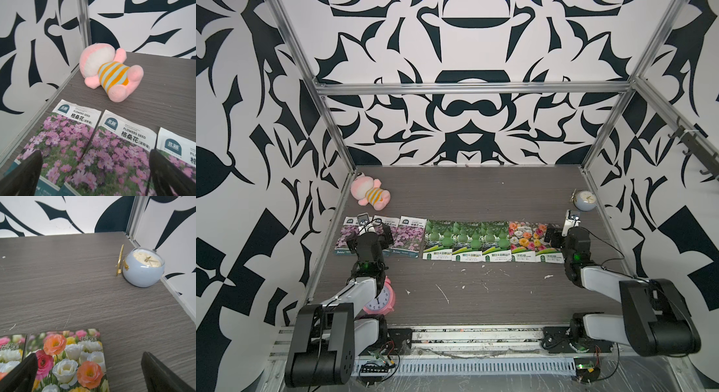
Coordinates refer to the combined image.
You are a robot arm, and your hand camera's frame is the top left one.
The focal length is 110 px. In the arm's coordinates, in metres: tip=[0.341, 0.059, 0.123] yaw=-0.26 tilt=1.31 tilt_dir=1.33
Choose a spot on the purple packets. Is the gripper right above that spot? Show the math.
Purple packets: pixel (118, 149)
Spot straight below the gripper: (97, 184)
Gap right in the image ≈ 0.040 m
Gap up in the image ≈ 0.047 m
Image right, in the arm's axes = (cos(yaw), sin(yaw)) = (cos(-0.26), sin(-0.26)) = (0.966, -0.257)
Image up, in the arm's axes = (-sin(yaw), cos(yaw)) = (0.257, 0.966)
Move = gap right × image right + gap up × image up = 0.040 × (0.966, -0.257) + 0.047 × (0.257, 0.966) = (0.051, 0.035) m
New position = tip + move = (0.341, 0.059) + (0.051, 0.035) = (0.392, 0.094) m
Length of the move = √(0.051² + 0.035²) = 0.062 m
Lined up (within 0.02 m)? 0.062 ≥ 0.02, so no
